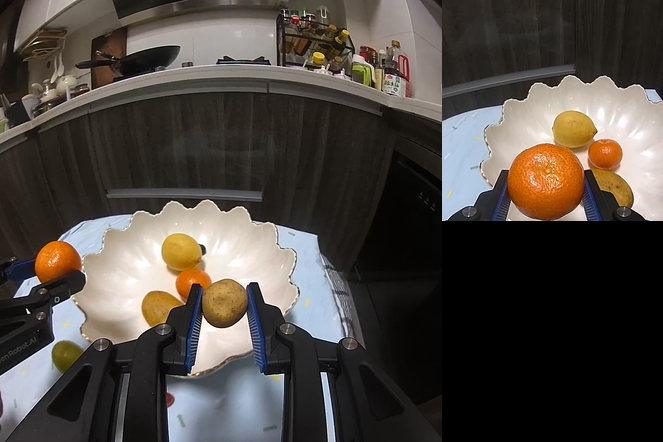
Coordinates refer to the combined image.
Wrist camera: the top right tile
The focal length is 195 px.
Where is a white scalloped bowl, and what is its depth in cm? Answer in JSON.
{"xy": [657, 137], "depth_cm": 27.0}
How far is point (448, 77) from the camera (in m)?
0.575
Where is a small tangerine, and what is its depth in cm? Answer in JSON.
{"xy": [604, 153], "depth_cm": 24.1}
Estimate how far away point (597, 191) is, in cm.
8.8
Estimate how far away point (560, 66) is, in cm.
64.0
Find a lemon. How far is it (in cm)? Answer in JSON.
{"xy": [573, 129], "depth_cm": 26.5}
